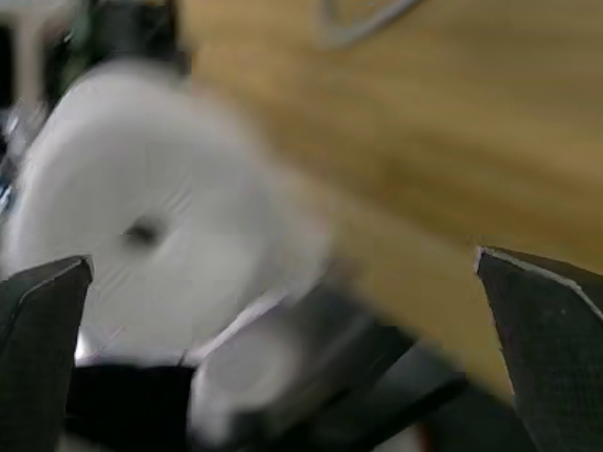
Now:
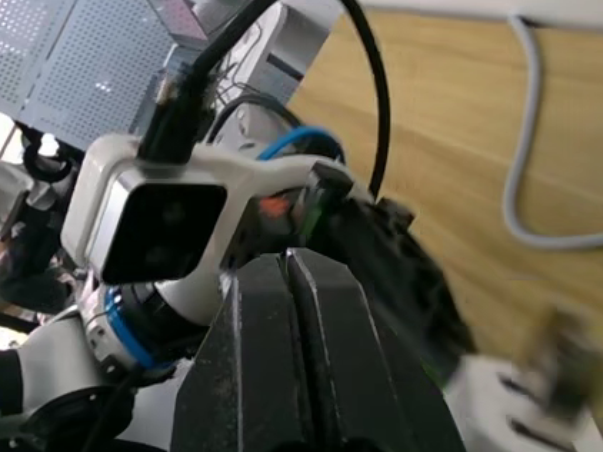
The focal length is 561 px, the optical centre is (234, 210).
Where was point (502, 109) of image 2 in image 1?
out of view
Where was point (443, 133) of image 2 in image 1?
out of view
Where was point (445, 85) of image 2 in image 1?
out of view
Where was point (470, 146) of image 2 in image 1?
out of view
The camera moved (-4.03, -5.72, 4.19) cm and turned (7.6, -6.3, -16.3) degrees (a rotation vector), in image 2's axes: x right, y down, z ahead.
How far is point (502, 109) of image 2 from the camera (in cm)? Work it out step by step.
In image 1: out of view, so can't triangulate
Depth by eye ≈ 44.5 cm
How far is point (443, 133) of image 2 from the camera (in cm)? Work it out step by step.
In image 1: out of view, so can't triangulate
Depth by eye ≈ 48.5 cm
